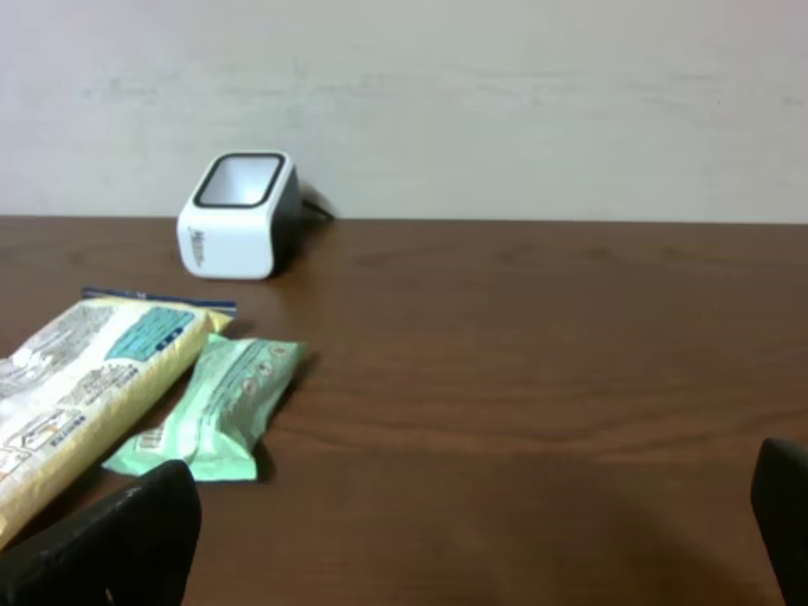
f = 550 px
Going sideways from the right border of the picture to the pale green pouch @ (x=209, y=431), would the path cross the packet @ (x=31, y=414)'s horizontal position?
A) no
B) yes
A) no
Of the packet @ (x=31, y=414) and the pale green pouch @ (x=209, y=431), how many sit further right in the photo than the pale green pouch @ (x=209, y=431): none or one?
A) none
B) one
A) none
